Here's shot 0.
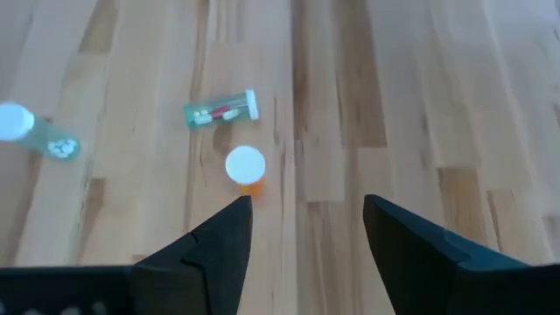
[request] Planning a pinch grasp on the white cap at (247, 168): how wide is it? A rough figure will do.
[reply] 3 cm.
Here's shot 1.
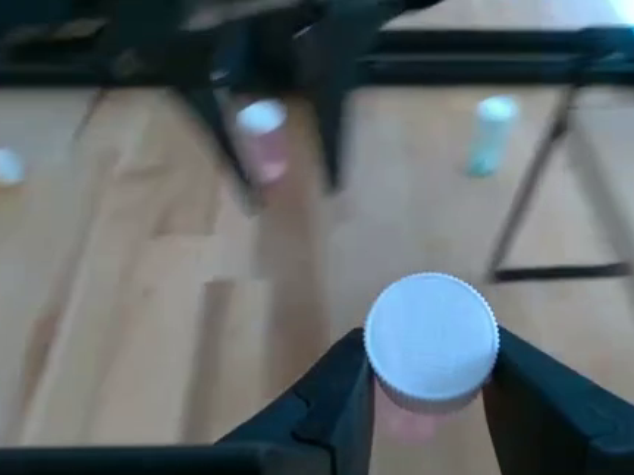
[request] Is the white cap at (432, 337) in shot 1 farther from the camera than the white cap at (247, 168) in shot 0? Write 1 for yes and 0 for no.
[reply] 0
